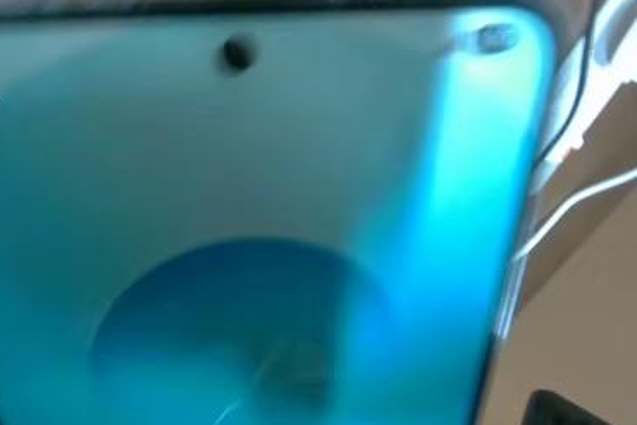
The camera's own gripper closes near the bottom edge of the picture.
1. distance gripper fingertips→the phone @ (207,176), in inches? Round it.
2 inches
